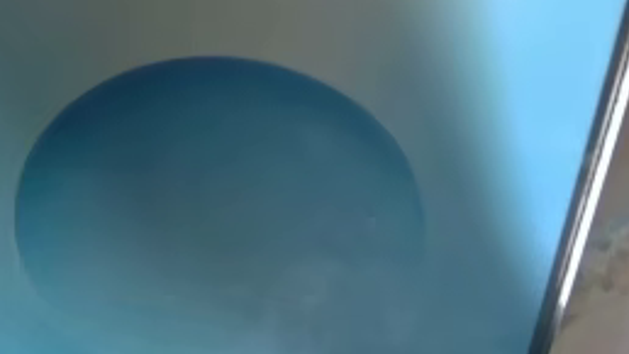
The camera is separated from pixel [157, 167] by 80mm.
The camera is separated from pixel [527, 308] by 89mm.
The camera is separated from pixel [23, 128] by 76mm.
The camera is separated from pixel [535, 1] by 73mm.
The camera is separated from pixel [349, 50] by 75mm.
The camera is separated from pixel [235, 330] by 91mm.
